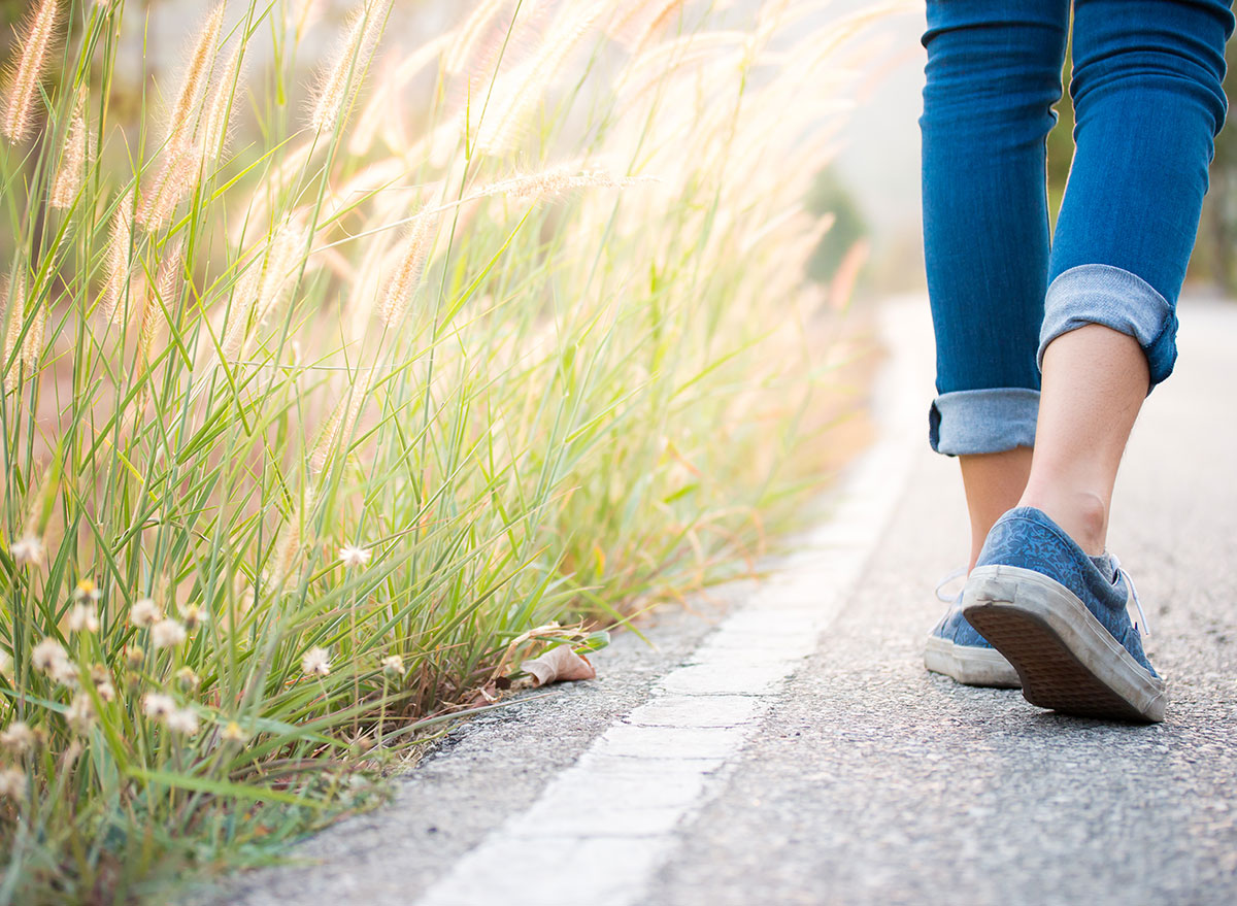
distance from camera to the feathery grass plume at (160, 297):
1.29 m.
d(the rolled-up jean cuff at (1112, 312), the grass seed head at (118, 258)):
0.77 m.
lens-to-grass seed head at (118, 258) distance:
1.33 m.
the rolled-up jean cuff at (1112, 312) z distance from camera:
1.34 m.
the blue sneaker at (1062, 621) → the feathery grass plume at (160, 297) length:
0.72 m.
